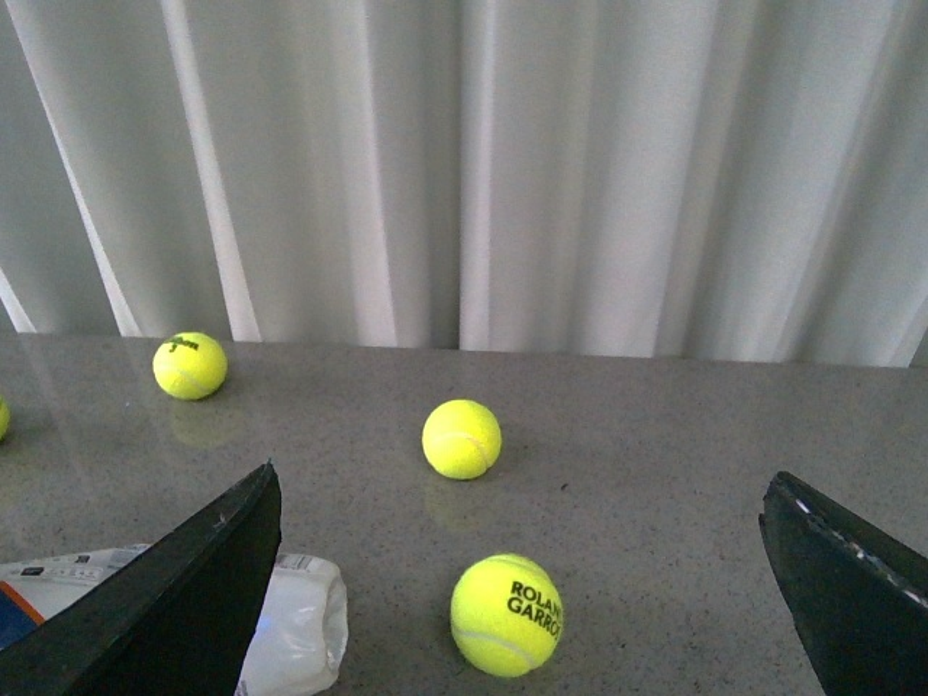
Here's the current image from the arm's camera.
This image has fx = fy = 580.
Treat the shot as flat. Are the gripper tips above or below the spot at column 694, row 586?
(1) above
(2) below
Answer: 1
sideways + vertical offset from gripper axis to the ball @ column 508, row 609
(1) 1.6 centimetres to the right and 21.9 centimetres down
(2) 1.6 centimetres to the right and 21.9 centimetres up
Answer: 1
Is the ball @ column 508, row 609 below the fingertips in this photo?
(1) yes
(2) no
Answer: 1
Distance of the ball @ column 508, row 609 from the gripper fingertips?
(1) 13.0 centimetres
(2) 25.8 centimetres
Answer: 2
